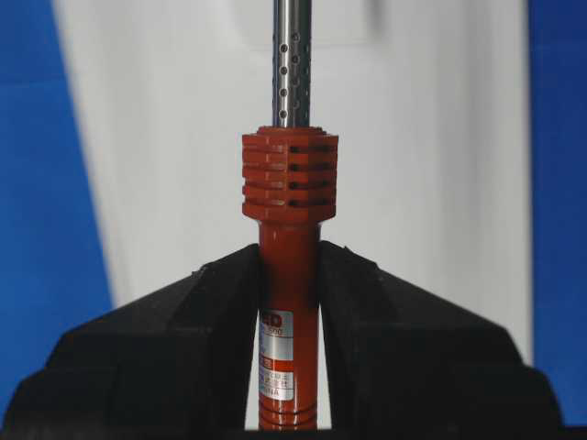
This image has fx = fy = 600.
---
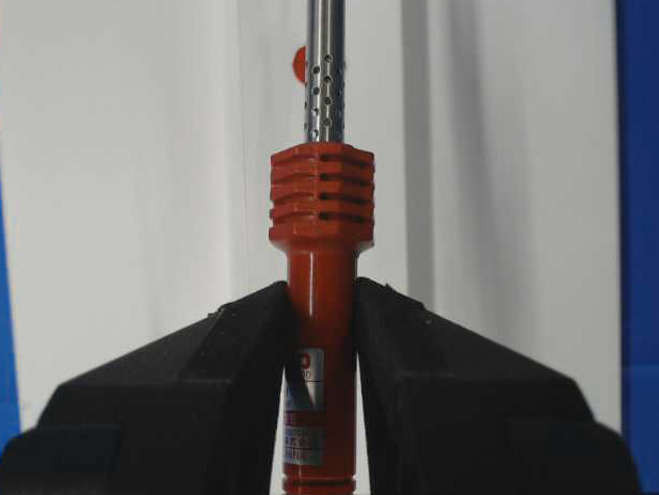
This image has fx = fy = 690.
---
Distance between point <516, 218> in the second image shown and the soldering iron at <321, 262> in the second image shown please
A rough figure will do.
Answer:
around 13 cm
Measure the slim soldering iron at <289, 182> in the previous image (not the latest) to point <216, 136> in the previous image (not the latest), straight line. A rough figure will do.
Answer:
around 16 cm
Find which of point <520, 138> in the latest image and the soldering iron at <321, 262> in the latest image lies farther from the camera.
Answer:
point <520, 138> in the latest image
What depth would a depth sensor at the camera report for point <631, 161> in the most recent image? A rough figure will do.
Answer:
around 26 cm
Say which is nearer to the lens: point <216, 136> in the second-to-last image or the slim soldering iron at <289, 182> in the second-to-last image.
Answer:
the slim soldering iron at <289, 182> in the second-to-last image
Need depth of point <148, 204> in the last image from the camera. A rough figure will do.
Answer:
around 25 cm
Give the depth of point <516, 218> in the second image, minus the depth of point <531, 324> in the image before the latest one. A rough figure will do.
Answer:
-8 cm
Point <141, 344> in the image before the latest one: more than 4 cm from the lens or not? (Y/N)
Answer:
Y
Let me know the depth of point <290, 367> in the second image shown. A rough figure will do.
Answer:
around 15 cm
